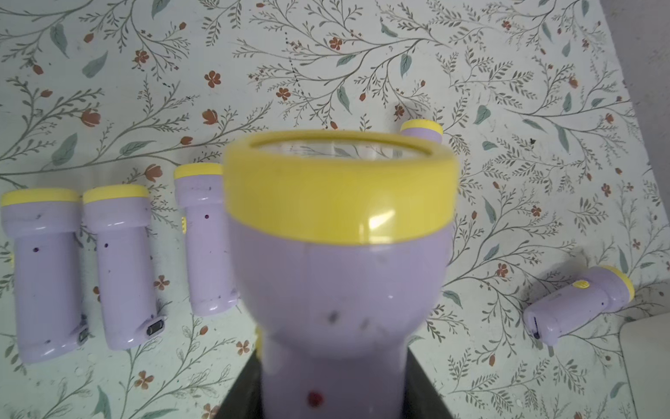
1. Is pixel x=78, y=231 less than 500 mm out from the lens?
Yes
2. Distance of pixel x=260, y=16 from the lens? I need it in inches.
I'd estimate 12.1 in.
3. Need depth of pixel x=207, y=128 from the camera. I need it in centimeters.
28.4 cm from the camera.
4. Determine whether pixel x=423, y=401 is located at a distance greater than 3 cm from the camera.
Yes
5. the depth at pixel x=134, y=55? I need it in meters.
Looks like 0.277 m.
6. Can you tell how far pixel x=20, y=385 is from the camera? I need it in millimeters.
Looks like 234 mm.
